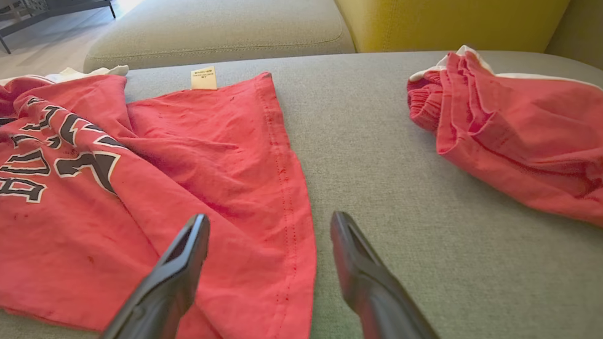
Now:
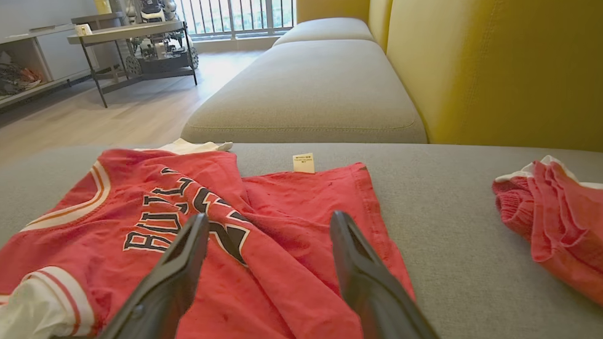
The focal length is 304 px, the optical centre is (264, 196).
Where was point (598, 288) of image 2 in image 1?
[504, 176]
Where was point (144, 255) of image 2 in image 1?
[0, 202]
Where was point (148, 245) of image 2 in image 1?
[6, 189]
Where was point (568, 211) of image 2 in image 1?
[477, 98]
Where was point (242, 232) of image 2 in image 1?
[111, 158]
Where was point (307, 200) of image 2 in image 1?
[205, 119]
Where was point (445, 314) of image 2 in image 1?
hidden
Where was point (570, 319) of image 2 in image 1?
[475, 212]
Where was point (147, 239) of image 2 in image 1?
[6, 182]
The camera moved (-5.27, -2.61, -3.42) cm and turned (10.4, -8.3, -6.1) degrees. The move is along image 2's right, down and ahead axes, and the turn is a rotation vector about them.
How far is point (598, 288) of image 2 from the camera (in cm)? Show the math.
Match in image 1: (504, 176)
Lens distortion: too large to triangulate
Depth: about 19.4 cm
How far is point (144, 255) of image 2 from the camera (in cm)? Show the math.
Match in image 1: (0, 202)
Lens distortion: too large to triangulate
Depth: about 27.0 cm
